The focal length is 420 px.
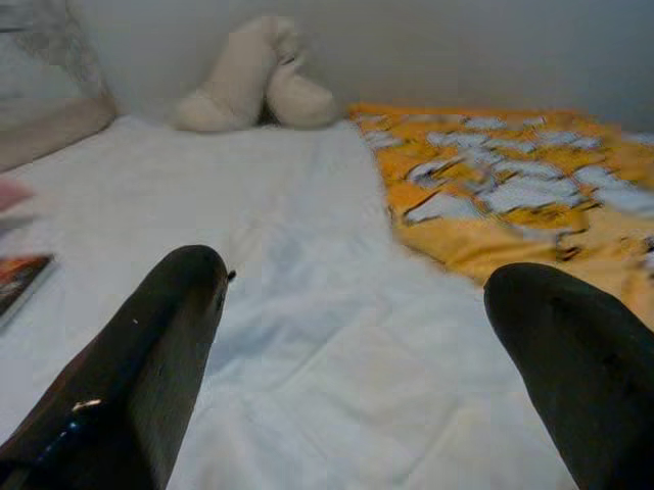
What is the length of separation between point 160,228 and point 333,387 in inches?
15.45

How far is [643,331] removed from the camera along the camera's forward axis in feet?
0.221

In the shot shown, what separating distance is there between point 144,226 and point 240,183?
218 millimetres

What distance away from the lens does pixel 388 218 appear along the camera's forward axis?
62.8 cm

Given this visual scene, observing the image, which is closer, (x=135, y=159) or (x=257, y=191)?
(x=257, y=191)

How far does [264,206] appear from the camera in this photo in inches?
26.79

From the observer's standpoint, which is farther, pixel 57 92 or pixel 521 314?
pixel 57 92

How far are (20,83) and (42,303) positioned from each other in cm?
78.3

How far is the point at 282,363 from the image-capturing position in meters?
0.355

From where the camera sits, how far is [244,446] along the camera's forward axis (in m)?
0.295

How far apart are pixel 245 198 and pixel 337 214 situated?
172 mm

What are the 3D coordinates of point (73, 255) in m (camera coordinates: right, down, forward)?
(-0.322, 0.016, 0.531)

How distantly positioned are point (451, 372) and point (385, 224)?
0.298 m

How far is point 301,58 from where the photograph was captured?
3.945 ft

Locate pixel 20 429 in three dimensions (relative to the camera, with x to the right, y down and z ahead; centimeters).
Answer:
(-3.9, 2.4, 5.4)

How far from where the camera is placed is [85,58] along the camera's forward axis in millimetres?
1216

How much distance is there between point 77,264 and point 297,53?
91.6 centimetres

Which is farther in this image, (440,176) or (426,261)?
(440,176)

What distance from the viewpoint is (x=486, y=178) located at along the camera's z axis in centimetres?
77.5

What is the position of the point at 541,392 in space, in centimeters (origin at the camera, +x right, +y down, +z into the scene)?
(4.4, 3.0, 8.4)

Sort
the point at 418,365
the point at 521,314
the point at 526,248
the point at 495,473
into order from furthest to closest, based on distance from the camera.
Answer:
the point at 526,248 → the point at 418,365 → the point at 495,473 → the point at 521,314

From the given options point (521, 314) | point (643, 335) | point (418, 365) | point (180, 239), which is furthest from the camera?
point (180, 239)

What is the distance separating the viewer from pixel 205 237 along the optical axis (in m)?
0.582
